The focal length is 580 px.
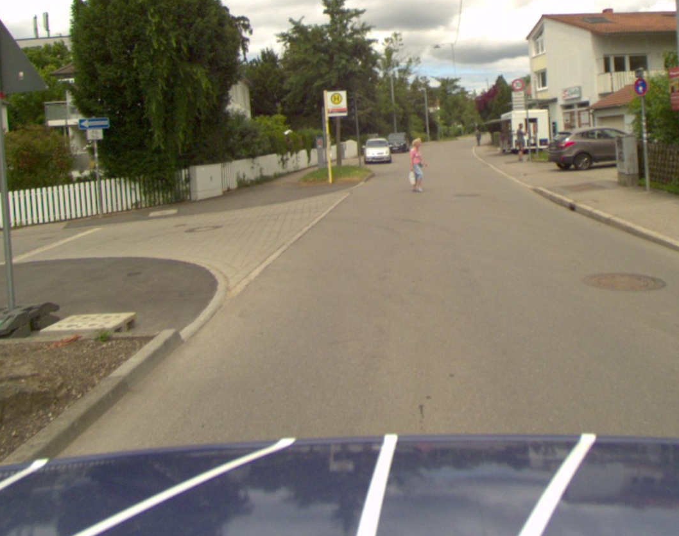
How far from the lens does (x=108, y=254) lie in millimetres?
11899

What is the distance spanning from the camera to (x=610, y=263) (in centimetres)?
782

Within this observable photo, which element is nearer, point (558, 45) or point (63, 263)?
point (63, 263)

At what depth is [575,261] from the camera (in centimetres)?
802

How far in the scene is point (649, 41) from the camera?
3406cm

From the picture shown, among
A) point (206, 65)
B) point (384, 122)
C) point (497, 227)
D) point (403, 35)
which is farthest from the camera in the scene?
point (403, 35)

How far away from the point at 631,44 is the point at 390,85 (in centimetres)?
4047

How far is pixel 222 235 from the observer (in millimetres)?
12610

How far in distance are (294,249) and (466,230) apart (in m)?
3.43

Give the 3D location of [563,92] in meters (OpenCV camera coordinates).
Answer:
(16.10, -12.37, 39.00)

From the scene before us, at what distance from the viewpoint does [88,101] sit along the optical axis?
17517 mm

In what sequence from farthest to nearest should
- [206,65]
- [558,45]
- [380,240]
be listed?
[558,45]
[206,65]
[380,240]

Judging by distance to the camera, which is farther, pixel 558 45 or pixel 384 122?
pixel 384 122

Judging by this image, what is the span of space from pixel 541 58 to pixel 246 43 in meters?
27.8

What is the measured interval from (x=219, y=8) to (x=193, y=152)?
489 cm

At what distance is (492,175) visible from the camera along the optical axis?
2372 centimetres

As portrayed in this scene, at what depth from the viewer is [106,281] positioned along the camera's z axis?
8856 mm

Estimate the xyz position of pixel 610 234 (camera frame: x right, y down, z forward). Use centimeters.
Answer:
(480, -56, 1004)

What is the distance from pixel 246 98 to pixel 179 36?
27.1m

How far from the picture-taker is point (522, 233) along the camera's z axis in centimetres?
1040

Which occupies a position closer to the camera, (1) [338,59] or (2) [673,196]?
(2) [673,196]

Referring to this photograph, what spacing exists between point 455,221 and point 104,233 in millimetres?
9119

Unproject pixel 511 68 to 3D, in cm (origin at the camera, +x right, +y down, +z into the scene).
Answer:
(854, -974, 2696)
